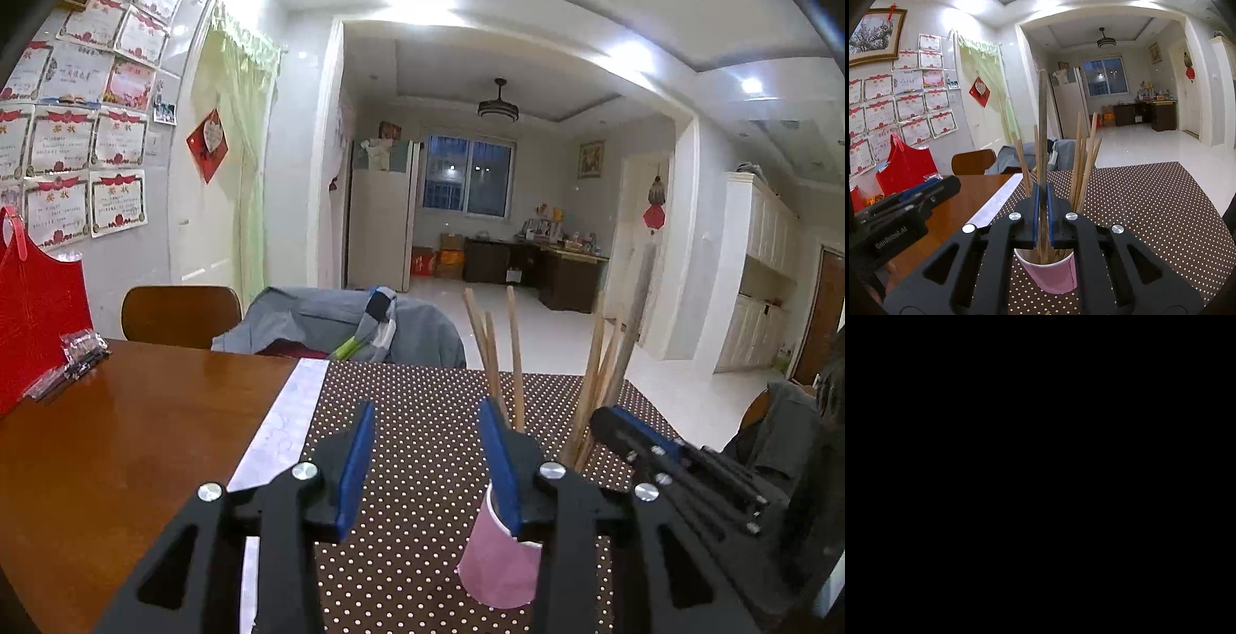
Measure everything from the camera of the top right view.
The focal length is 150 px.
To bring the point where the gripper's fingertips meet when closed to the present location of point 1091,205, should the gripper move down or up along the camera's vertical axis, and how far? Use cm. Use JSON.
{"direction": "down", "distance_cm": 10.7}

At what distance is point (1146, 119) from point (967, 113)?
4.203 meters

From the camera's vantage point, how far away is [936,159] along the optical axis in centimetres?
100.2

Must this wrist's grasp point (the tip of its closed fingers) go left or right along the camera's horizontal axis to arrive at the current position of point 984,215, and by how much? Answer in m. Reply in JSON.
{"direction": "left", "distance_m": 0.179}

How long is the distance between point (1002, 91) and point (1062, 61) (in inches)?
98.72

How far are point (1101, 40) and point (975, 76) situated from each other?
277.5 centimetres

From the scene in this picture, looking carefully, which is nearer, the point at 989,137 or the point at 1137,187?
the point at 1137,187

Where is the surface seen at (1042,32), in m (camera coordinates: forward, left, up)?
(2.403, -0.031, 2.474)

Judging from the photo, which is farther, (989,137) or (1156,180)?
(989,137)

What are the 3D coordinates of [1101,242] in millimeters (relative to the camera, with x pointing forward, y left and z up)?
(65, -32, -48)

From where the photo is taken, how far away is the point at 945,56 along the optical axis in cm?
106.6

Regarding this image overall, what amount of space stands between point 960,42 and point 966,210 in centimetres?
183.2

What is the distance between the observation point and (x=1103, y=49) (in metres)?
3.260

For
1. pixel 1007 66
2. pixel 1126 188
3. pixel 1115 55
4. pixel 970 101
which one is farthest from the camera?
pixel 1115 55

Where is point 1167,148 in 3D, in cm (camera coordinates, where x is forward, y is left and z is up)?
(193.5, -217.6, 6.2)

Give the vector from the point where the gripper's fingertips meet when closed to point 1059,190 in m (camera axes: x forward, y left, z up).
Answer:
(0.347, -0.057, -0.089)

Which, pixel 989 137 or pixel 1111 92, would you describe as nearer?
pixel 989 137

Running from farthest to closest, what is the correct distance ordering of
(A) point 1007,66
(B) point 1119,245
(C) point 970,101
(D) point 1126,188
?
(A) point 1007,66
(C) point 970,101
(D) point 1126,188
(B) point 1119,245

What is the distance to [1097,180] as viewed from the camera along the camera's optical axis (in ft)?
1.575

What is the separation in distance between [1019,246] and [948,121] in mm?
1414

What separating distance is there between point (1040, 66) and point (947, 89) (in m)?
2.223

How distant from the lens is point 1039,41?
2782 mm

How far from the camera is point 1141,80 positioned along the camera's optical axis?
126.59 inches

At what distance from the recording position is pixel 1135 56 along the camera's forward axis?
299.8cm

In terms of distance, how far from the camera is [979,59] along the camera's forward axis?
5.380ft

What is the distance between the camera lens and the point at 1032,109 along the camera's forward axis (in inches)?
90.78

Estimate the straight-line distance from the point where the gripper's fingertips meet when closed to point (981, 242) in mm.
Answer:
72
